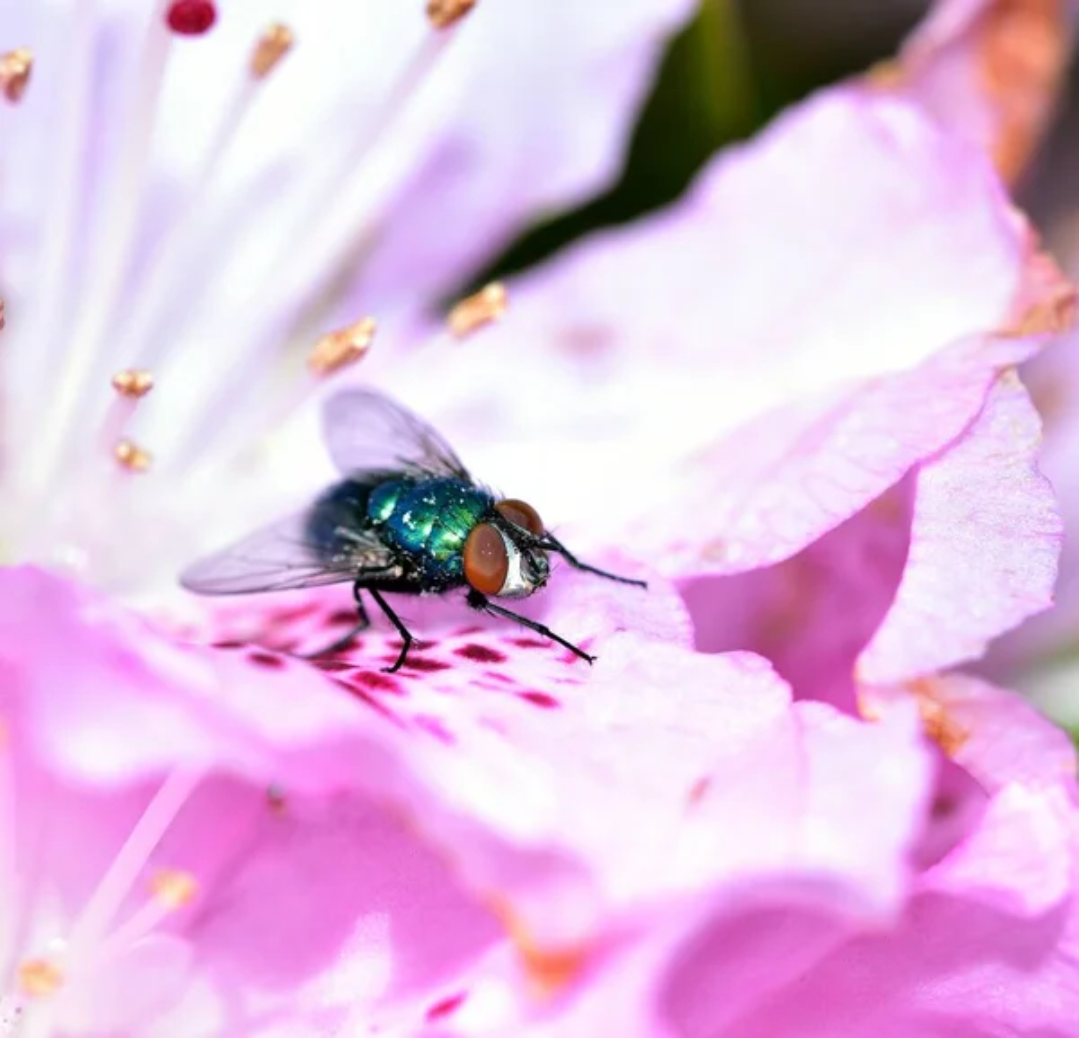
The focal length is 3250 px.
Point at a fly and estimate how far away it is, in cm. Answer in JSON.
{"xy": [396, 529], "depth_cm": 9.6}
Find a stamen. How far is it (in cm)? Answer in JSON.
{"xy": [299, 267], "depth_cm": 11.5}
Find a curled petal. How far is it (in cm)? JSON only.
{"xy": [973, 544], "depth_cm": 8.7}
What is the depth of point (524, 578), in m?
0.093
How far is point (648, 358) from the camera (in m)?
0.115
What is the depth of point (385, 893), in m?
0.089
